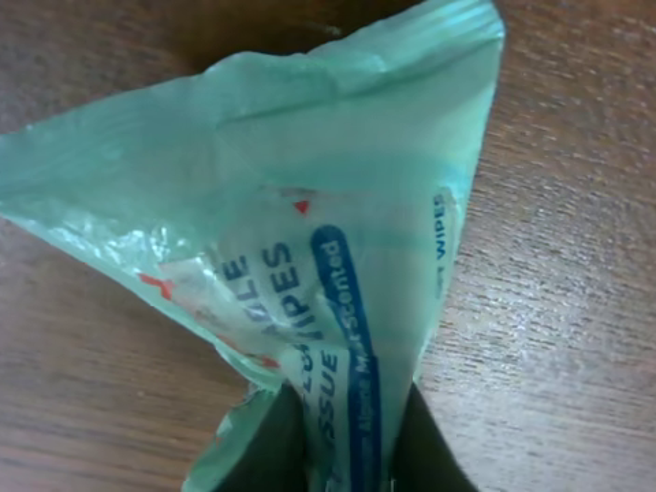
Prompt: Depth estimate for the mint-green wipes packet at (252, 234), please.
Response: ~8.9 centimeters.

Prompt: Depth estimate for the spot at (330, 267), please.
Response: ~8.5 centimeters.

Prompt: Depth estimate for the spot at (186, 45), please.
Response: ~8.3 centimeters.

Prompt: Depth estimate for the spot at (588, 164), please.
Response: ~8.8 centimeters.

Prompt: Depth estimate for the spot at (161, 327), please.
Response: ~11.8 centimeters.

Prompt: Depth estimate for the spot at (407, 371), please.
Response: ~8.0 centimeters.

